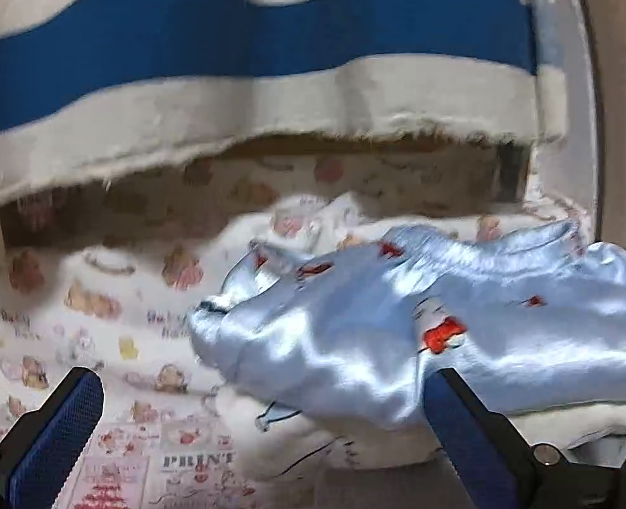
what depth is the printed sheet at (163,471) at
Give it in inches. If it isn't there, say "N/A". 8.9
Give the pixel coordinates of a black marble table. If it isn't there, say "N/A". N/A
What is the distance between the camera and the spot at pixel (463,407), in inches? 3.5
